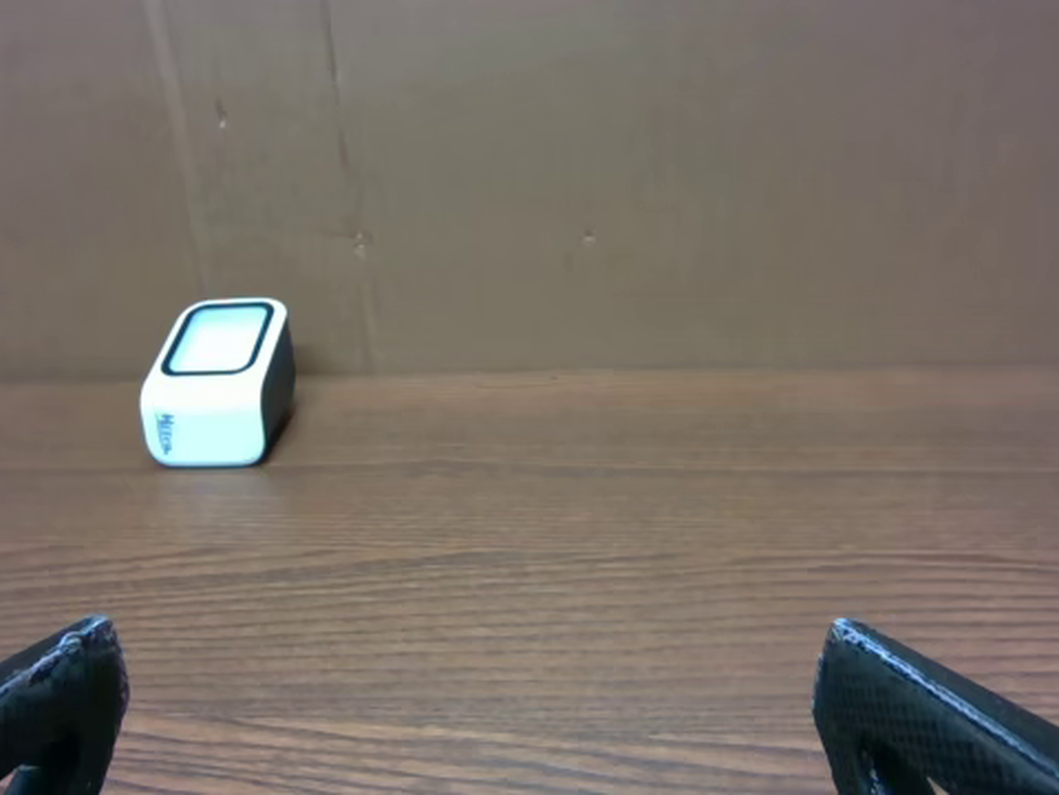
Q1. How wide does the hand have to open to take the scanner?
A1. 10.9 cm

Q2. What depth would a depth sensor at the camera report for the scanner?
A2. 50.3 cm

